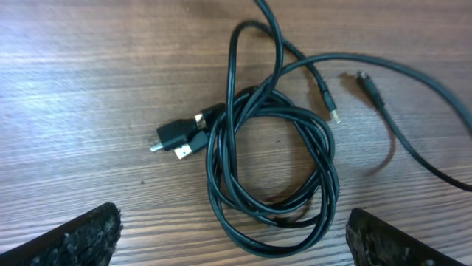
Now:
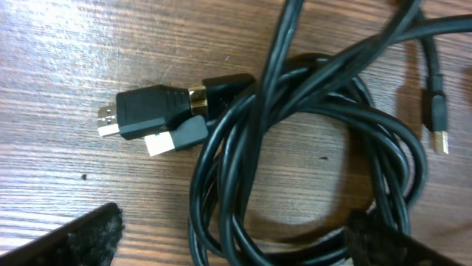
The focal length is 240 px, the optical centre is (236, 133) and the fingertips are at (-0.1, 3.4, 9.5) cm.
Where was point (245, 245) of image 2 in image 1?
[243, 193]
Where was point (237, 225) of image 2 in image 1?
[235, 181]
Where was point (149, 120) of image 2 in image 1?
[177, 137]
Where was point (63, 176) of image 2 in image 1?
[130, 184]
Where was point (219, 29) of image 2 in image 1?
[201, 85]
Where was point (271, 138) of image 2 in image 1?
[245, 136]
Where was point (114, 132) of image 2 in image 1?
[159, 148]
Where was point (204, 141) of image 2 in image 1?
[206, 145]
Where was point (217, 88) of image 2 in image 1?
[208, 113]
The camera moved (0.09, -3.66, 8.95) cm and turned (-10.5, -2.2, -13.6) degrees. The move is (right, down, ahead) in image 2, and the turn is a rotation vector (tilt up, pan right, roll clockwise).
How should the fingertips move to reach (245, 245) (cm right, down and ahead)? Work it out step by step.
Same point in image 1: (243, 193)
Lens distortion: small
With the camera's turn undone = (243, 193) rotated by (10.5, 2.2, 13.6) degrees = (243, 149)
Disparity in y = 149 − 245 = -96 px
Pixels from centre = 149 − 133 = 16 px
Depth = (focal length × move down − pixels from centre × move ahead) ÷ disparity = (240 × (-3.66) − 16 × 8.95) ÷ (-96) = (-878.4 − 143.2) ÷ (-96) = -1021.6 ÷ (-96) = 10.6 cm
Right of the camera = (x − centre x) × depth ÷ focal length = (245 − 236) × 10.6 ÷ 240 = 0.4 cm
Down from the camera = (y − centre y) × depth ÷ focal length = (245 − 133) × 10.6 ÷ 240 = 4.9 cm
From the fingertips = (right, down, depth) − fingertips = (0.4, 4.9, 10.6) − (-0.1, 3.4, 9.5) = (0.5, 1.5, 1.1) cm
Is that point where the fingertips would close? no
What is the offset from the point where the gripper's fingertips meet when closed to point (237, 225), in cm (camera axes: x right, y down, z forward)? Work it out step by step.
Same point in image 1: (235, 181)
Lens distortion: small
With the camera's turn undone = (235, 181) rotated by (10.5, 2.2, 13.6) degrees = (238, 136)
Disparity in y = 136 − 225 = -89 px
Pixels from centre = 136 − 133 = 3 px
Depth = (focal length × move down − pixels from centre × move ahead) ÷ disparity = (240 × (-3.66) − 3 × 8.95) ÷ (-89) = (-878.4 − 26.85) ÷ (-89) = -905.25 ÷ (-89) = 10.2 cm
Right of the camera = (x − centre x) × depth ÷ focal length = (237 − 236) × 10.2 ÷ 240 = 0.0 cm
Down from the camera = (y − centre y) × depth ÷ focal length = (225 − 133) × 10.2 ÷ 240 = 3.9 cm
From the fingertips = (right, down, depth) − fingertips = (0.0, 3.9, 10.2) − (-0.1, 3.4, 9.5) = (0.1, 0.5, 0.7) cm
Is that point where the fingertips would close? yes
